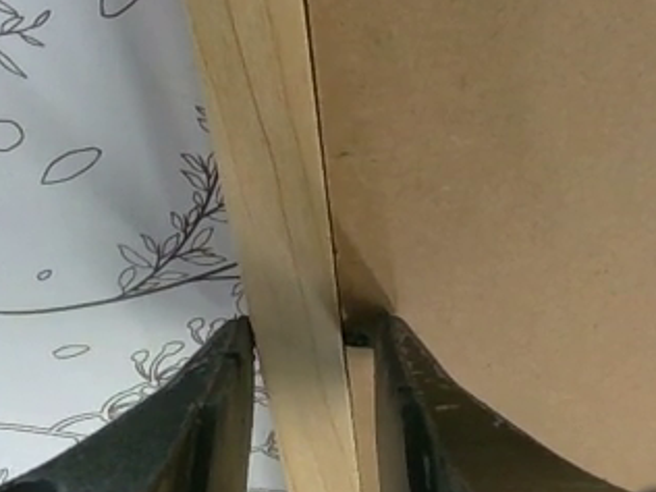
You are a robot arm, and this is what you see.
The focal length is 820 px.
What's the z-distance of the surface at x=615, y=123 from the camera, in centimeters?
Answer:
12.9 cm
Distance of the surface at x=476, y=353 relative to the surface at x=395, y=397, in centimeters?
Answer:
5.8 cm
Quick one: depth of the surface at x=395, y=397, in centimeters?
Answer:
10.4 cm
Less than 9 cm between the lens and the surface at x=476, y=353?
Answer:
no
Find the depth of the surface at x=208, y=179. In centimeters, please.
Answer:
13.6 cm
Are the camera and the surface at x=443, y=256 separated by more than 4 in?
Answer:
yes
